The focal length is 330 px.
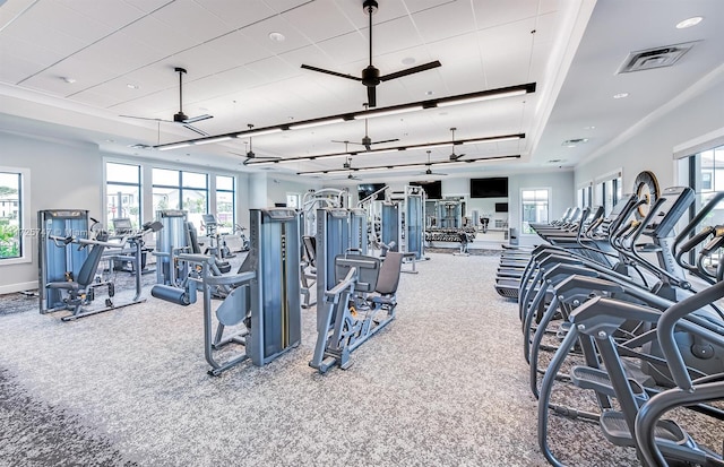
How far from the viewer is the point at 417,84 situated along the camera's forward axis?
16.1 feet

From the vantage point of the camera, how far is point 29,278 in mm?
6336

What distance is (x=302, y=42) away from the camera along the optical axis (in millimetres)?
3689

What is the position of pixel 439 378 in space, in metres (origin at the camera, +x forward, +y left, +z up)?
(2.69, -0.63, -1.17)

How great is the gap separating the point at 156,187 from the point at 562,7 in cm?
1019

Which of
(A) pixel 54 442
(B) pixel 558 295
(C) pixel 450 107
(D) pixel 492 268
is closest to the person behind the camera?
(B) pixel 558 295

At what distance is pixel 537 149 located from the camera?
789cm

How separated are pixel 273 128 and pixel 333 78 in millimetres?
1651

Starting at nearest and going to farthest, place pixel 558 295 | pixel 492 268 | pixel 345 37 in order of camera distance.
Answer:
pixel 558 295, pixel 345 37, pixel 492 268

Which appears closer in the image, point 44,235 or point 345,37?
point 345,37

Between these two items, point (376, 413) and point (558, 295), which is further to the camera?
point (376, 413)

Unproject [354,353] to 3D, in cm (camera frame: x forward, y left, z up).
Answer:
(319, 7, -115)

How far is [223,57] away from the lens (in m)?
4.03

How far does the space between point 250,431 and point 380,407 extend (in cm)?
85

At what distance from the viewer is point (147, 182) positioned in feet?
30.5

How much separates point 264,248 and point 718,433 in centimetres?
334

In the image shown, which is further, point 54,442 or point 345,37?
point 345,37

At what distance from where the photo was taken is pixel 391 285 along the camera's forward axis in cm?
390

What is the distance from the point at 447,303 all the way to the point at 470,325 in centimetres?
99

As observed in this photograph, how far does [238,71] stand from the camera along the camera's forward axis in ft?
14.6

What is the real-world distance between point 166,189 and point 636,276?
1165 cm

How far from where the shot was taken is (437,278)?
22.6 feet

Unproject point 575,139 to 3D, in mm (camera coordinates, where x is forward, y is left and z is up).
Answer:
(6840, -4368, 1923)
